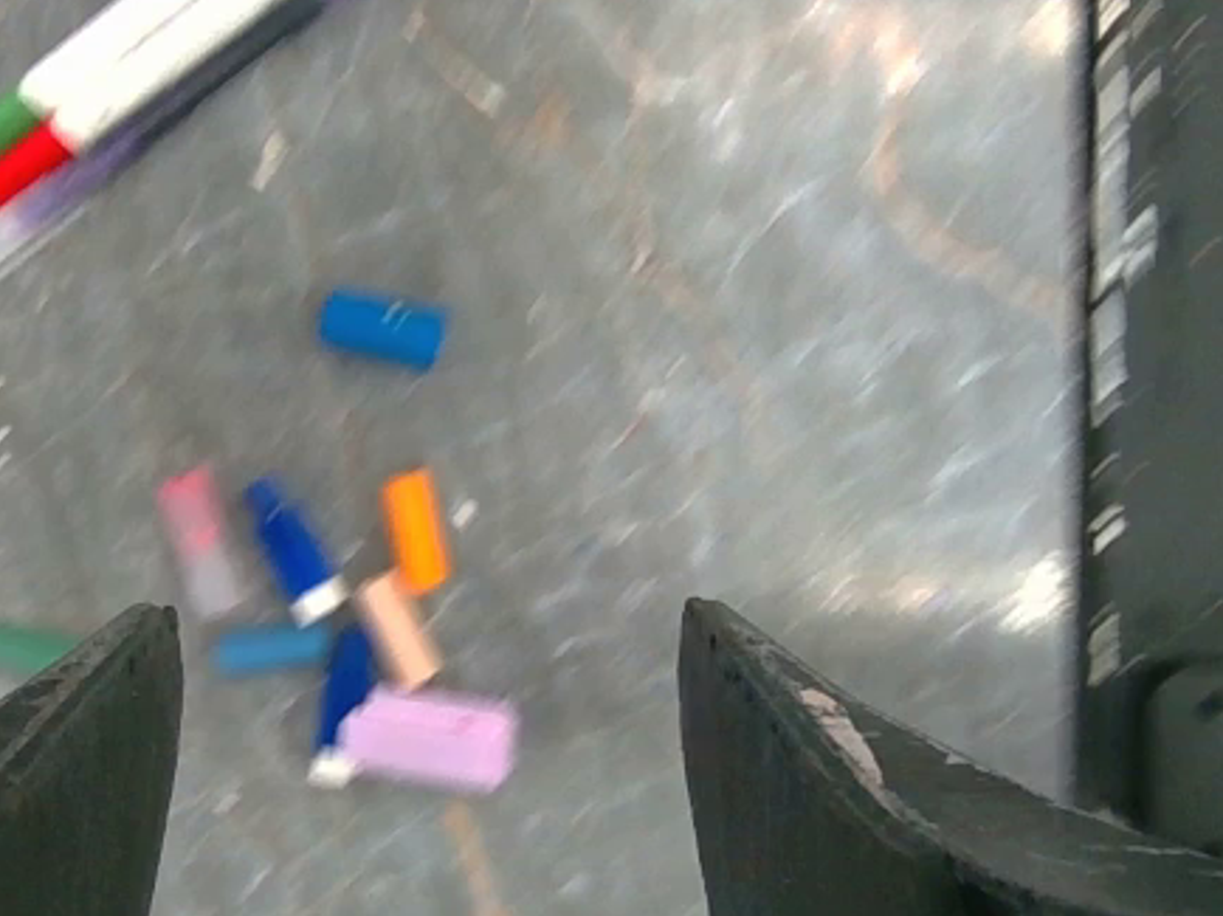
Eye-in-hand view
Can u tell how long the pink cap at (418, 737) is
Tell me briefly.
=> Around 0.046 metres long.
The pink cap at (418, 737) width? Tell me briefly.
=> Close to 0.024 metres.
How far into the scene is the blue cylindrical cap at (376, 322), counting from the camera? Tell me briefly.
=> I'd say 0.316 metres.
